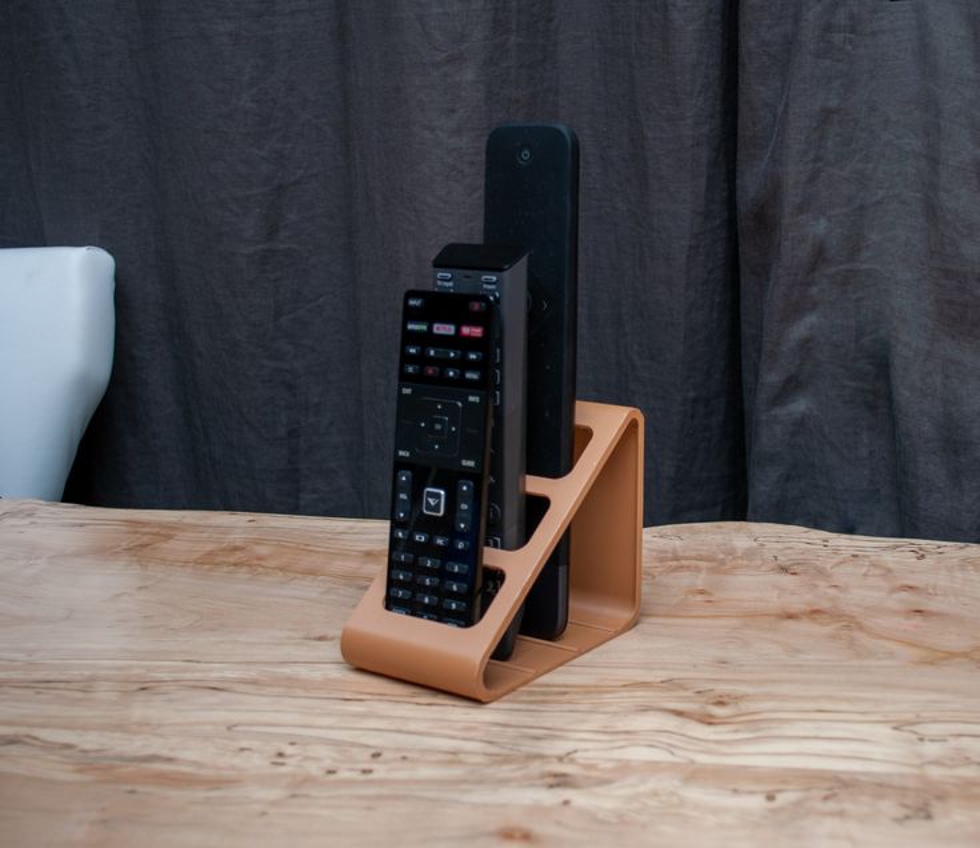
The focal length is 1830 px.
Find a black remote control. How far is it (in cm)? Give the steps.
Pixel: (552, 316)
Opposite edges: (532, 124), (556, 636)
Size in the image = √((556 - 532)² + (636 - 124)²) = 513 px
Physical size ≈ 24.7 cm
Distance from the camera = focal length × physical size / size in the image = 1830 × 24.7 / 513 = 88.1 cm
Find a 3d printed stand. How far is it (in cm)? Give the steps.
Pixel: (591, 575)
Opposite edges: (415, 682), (642, 479)
Size in the image = √((642 - 415)² + (682 - 479)²) = 305 px
Physical size ≈ 14.8 cm
Distance from the camera = focal length × physical size / size in the image = 1830 × 14.8 / 305 = 88.8 cm
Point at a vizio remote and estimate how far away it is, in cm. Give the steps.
Pixel: (442, 456)
Opposite edges: (434, 619), (450, 294)
Size in the image = √((450 - 434)² + (619 - 294)²) = 325 px
Physical size ≈ 15.4 cm
Distance from the camera = focal length × physical size / size in the image = 1830 × 15.4 / 325 = 86.7 cm
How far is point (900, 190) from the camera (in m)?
1.171
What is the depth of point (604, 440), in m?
0.900
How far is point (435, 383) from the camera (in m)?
0.868
